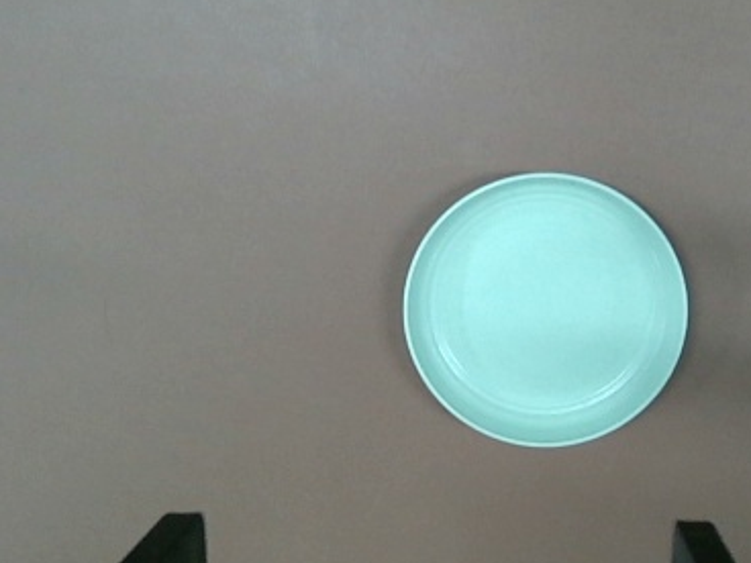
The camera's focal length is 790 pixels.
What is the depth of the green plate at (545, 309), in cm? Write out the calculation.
True size ≈ 20.0 cm
Opposite edges: (403, 311), (688, 311)
Apparent size = 688 - 403 = 285 px
Distance = focal length * true size / apparent size = 790 * 20.0 / 285 = 55.4 cm
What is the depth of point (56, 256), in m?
0.59
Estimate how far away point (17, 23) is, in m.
0.56
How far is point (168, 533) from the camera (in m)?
0.15
